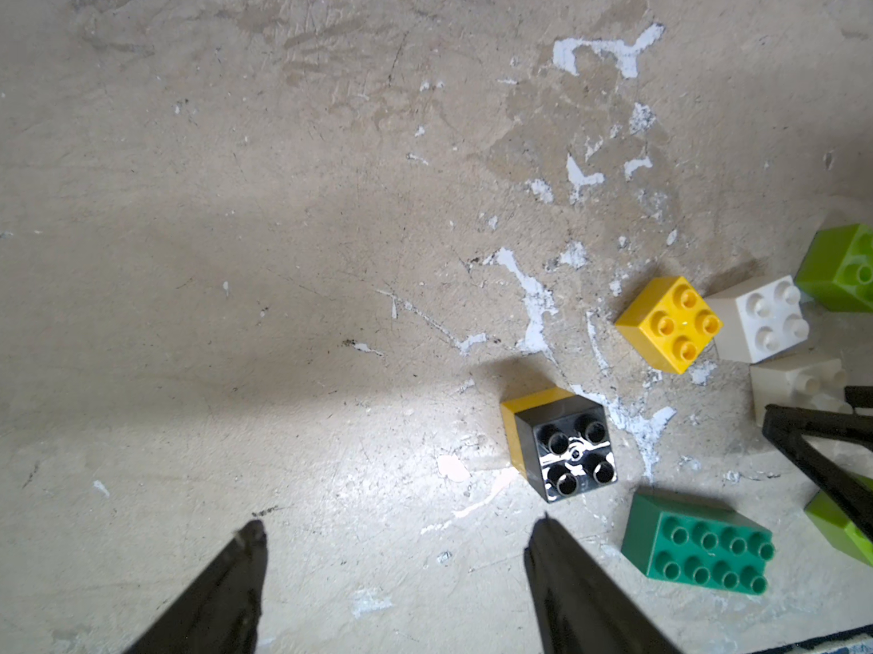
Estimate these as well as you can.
Which vertical rule-of-thirds line is the dark green long brick at (691, 544) farther from: right or left? -> Left
To tap the square yellow plastic brick at (669, 323) on the edge nearest to the gripper, which edge should the gripper aim for, right or left as seen by the camera? -> Left
From the camera's view, which side of the gripper, left or right, is opposite the side the dark green long brick at (691, 544) is on? -> Left
